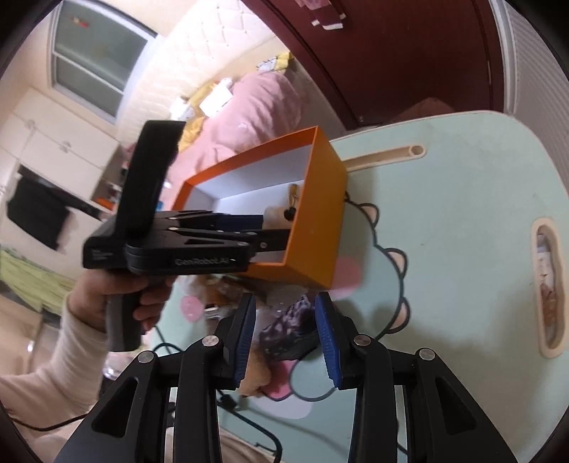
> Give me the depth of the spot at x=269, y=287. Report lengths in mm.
The estimated depth of the spot at x=269, y=287 from the camera is 212 millimeters.
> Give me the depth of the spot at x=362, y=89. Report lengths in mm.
The estimated depth of the spot at x=362, y=89 from the camera is 706 millimeters.
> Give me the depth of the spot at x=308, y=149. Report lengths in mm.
The estimated depth of the spot at x=308, y=149 from the camera is 204 millimeters.
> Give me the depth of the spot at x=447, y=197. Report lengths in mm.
The estimated depth of the spot at x=447, y=197 from the camera is 146 millimeters.
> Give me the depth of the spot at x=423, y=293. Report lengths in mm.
The estimated depth of the spot at x=423, y=293 from the camera is 134 millimeters.
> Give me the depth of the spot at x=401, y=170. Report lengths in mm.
The estimated depth of the spot at x=401, y=170 from the camera is 184 millimeters.
